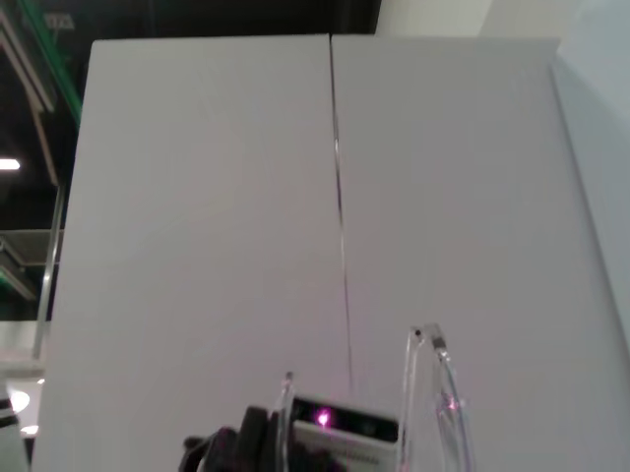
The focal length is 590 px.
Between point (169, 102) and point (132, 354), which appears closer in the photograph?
point (132, 354)

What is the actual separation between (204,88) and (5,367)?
426.3 cm

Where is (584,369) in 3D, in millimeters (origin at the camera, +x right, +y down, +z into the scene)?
(346, 175, 795)

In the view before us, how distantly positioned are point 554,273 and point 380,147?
1.001 feet

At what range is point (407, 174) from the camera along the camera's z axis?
0.874 meters

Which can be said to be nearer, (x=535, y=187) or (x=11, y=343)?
(x=535, y=187)

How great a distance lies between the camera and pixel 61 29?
301.5 cm

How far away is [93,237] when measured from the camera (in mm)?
833

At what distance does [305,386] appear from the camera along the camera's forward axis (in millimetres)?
770

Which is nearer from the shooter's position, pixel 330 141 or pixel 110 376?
pixel 110 376

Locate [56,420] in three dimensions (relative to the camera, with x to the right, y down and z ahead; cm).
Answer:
(-32.2, 22.3, 73.0)

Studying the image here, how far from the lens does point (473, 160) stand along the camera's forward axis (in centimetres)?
88.3

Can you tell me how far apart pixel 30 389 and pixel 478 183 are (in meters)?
4.265

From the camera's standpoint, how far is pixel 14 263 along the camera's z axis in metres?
5.098

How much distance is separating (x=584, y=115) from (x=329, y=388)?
524 mm

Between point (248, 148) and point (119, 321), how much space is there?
11.89 inches

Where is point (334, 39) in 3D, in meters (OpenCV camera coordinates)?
(0.019, -0.308, 0.932)

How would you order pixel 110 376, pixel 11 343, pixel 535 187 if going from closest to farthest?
pixel 110 376 → pixel 535 187 → pixel 11 343

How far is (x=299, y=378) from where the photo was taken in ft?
2.537

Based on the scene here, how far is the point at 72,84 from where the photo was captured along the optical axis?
3.380 metres

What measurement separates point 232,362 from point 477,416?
322 mm

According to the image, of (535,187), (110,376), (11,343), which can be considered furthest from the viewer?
(11,343)

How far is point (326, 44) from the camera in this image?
36.62 inches
